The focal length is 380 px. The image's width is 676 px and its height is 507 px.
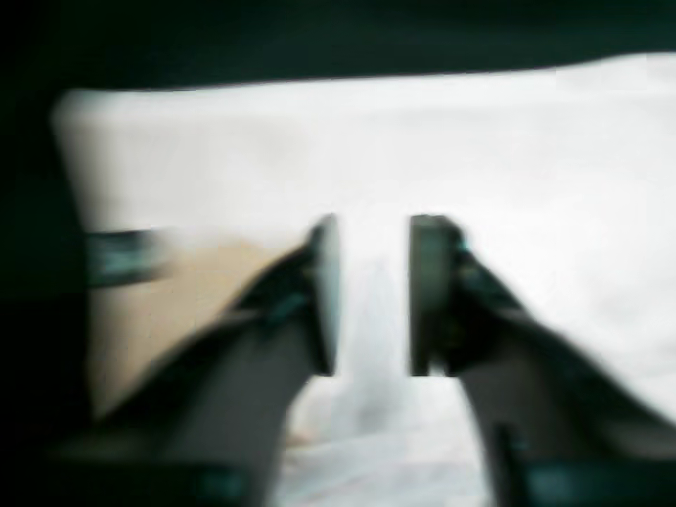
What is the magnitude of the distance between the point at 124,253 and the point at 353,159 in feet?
0.333

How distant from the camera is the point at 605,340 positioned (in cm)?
16.0

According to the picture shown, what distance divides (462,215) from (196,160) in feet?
0.378

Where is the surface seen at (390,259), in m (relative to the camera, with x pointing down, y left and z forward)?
(0.003, -0.023, 0.164)

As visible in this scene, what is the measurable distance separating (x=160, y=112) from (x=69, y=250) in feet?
0.219

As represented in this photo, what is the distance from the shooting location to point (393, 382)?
6.34 inches

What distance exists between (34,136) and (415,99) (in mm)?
158

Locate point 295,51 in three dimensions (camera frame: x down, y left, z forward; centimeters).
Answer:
(-8.7, 1.8, 16.9)

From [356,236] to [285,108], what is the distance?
0.063 meters

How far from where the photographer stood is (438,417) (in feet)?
0.523

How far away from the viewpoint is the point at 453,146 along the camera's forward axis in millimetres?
166

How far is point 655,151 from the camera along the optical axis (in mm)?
164

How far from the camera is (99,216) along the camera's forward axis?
0.550 ft

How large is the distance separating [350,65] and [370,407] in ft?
0.484

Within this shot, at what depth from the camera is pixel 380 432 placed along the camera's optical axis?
0.524ft

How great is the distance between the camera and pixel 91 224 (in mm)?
167

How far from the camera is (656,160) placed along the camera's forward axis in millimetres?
163

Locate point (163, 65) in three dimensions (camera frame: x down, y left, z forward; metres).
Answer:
(-0.079, 0.073, 0.171)
